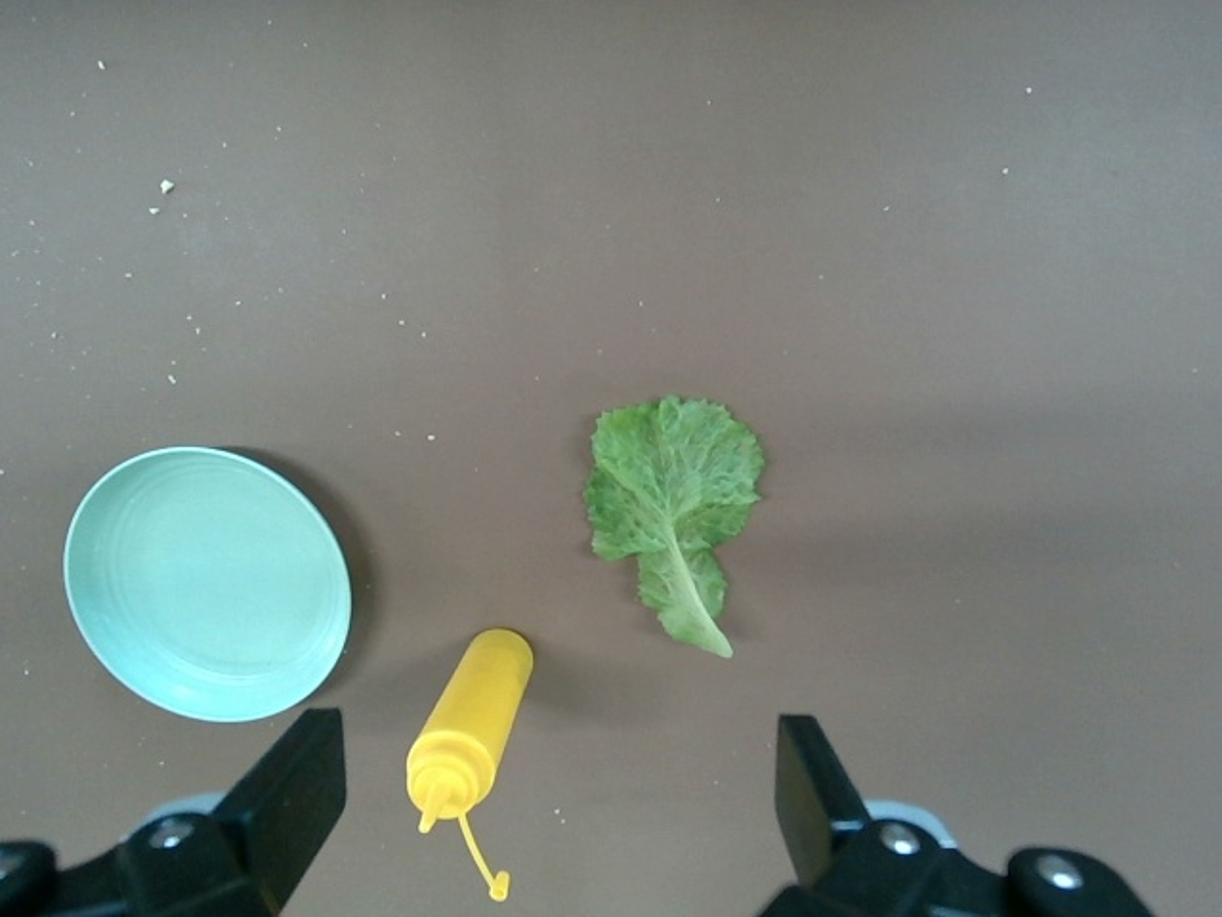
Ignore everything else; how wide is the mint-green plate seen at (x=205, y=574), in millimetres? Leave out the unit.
198

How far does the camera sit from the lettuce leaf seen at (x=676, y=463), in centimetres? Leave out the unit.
47

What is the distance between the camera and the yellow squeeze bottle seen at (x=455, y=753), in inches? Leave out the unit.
15

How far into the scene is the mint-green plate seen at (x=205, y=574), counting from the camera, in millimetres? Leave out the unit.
517

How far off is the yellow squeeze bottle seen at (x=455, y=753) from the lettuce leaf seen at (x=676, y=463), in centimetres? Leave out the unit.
21

